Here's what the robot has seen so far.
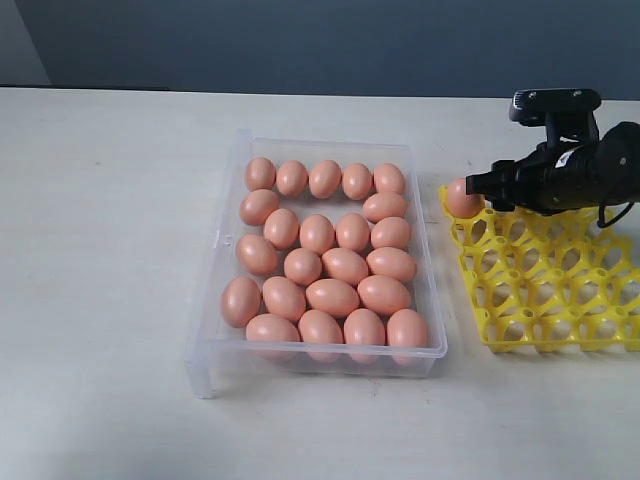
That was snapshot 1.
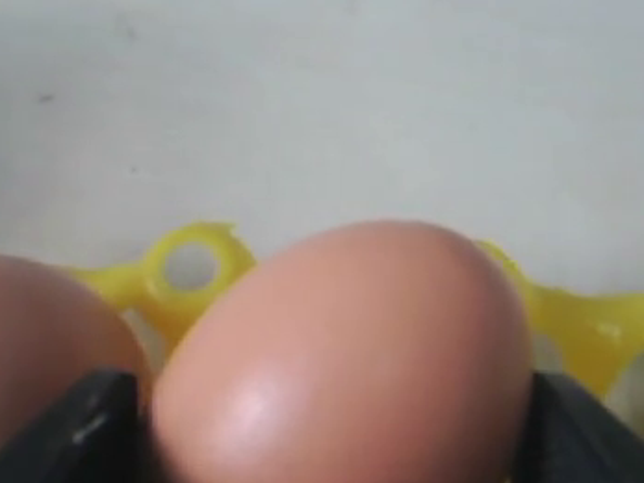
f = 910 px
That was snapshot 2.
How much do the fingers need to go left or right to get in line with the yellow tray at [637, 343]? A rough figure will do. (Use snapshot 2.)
right by 58 millimeters
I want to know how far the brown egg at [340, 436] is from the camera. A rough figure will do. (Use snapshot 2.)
approx. 95 millimeters
